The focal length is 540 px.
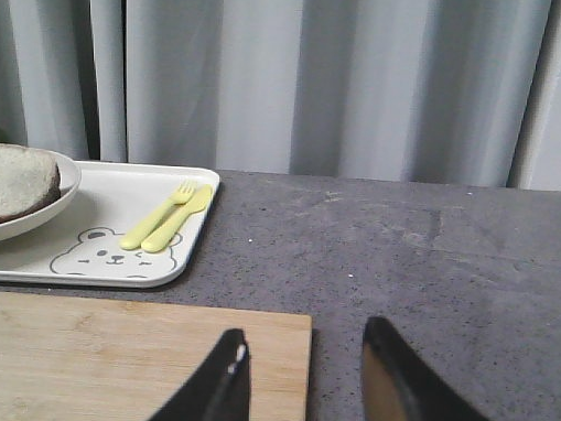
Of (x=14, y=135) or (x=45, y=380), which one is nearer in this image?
(x=45, y=380)

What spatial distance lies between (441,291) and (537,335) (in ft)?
0.288

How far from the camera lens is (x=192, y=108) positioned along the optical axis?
29.82 inches

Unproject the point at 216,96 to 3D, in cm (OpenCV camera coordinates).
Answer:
(-8.7, -15.5, 74.6)

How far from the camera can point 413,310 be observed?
47.1 cm

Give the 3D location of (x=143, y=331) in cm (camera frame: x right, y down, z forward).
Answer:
(-10.2, 9.1, 41.2)

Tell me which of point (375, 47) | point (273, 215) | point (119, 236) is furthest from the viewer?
point (375, 47)

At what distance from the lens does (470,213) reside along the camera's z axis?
0.650 m

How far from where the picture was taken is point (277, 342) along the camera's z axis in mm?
403

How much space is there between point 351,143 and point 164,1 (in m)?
0.297

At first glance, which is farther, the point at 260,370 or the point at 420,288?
the point at 420,288

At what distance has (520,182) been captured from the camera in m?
0.727

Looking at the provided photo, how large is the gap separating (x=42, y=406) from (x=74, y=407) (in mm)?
20

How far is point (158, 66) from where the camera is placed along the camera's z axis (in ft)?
2.339

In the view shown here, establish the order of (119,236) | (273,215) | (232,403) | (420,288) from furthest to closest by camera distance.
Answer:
1. (273,215)
2. (119,236)
3. (420,288)
4. (232,403)

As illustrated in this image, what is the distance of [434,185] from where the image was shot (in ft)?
2.378

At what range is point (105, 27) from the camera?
0.687 m

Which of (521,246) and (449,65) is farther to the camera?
(449,65)

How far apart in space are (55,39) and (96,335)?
0.449 meters

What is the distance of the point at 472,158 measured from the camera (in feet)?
2.395

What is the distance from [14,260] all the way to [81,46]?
33.5 centimetres

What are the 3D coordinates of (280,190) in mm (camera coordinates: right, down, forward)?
(0, -26, 697)

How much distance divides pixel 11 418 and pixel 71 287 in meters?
0.163
